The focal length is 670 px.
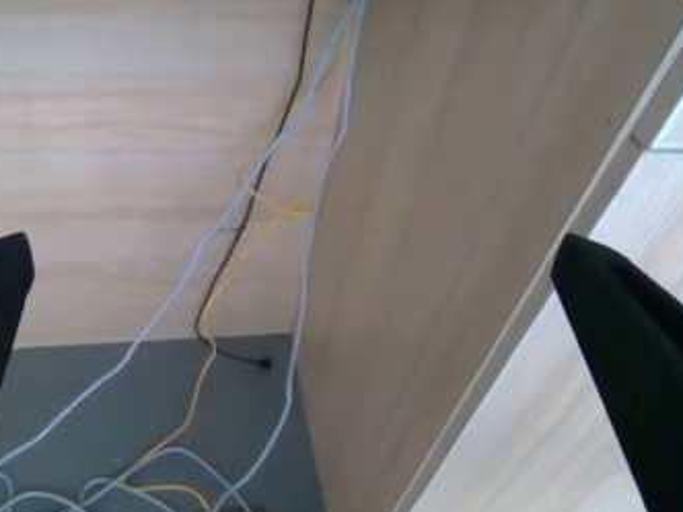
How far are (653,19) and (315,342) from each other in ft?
2.50

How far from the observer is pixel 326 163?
99.8 cm

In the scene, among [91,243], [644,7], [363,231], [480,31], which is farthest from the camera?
[91,243]

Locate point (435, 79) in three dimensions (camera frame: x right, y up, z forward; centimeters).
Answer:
(8.3, 16.1, 68.1)

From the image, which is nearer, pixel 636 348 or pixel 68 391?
pixel 636 348

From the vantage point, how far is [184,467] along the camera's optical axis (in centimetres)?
106.6

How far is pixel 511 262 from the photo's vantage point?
0.56 m

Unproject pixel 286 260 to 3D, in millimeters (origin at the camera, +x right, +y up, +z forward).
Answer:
(-91, -12, 1128)

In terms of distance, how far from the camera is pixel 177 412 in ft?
3.68

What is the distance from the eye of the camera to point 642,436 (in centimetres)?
11.1

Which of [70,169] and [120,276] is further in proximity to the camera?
[120,276]

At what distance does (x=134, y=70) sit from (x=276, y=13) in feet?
0.61

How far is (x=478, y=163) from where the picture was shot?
60.7 centimetres

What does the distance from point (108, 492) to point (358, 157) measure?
0.62m

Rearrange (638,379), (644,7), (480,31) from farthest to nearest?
(480,31) > (644,7) > (638,379)

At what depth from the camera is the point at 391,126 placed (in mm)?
779

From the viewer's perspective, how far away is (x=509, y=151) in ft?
1.83

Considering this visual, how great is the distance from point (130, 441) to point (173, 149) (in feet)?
1.54

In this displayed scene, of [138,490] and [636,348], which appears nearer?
[636,348]

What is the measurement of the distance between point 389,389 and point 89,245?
51.1 cm

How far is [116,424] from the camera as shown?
1.08m

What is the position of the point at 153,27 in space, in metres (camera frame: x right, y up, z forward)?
(-0.222, 0.265, 0.819)

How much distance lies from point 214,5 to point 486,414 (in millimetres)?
540
